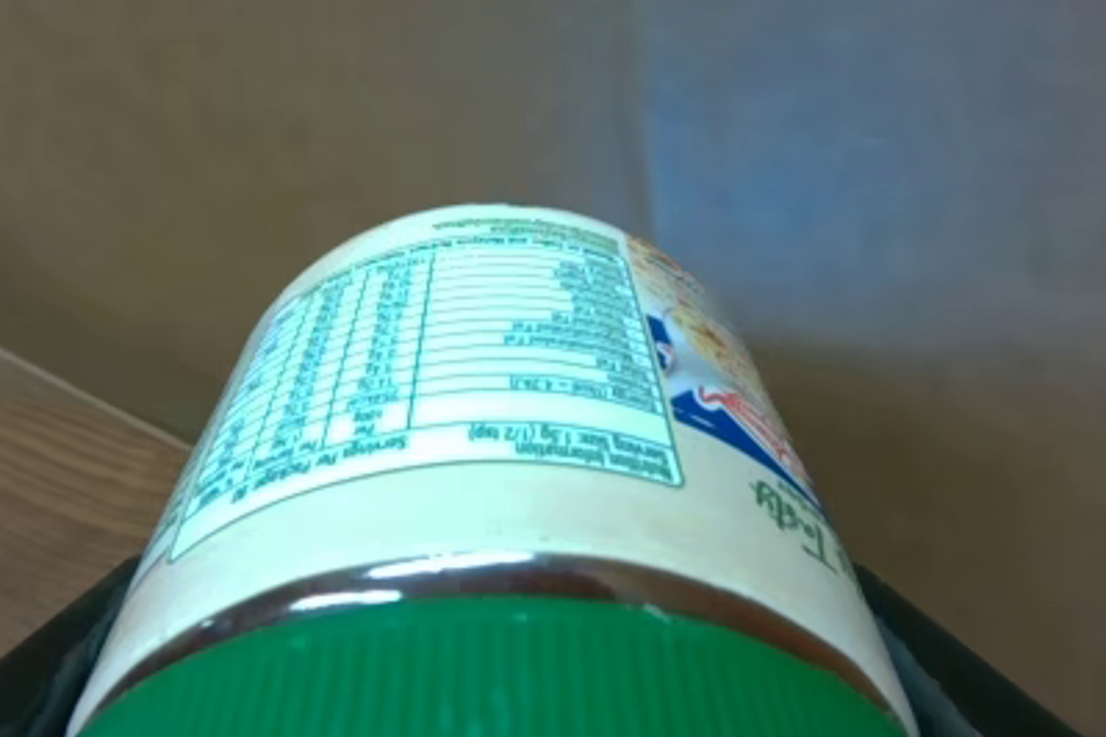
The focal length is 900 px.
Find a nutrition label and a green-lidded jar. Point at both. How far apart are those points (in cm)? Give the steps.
Nutrition label: at (461, 353), depth ≈ 7.7 cm
Green-lidded jar: at (500, 572), depth ≈ 5.8 cm
Difference across the image ≈ 1.3 cm
Depth difference = 7.7 - 5.8 = 1.9 cm
Straight-line distance = sqrt(difference across the image^2 + depth difference^2) = sqrt(1.3^2 + 1.9^2) = 2.3 cm
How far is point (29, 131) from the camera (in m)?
0.318
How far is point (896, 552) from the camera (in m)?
0.215
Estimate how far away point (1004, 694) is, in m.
0.066
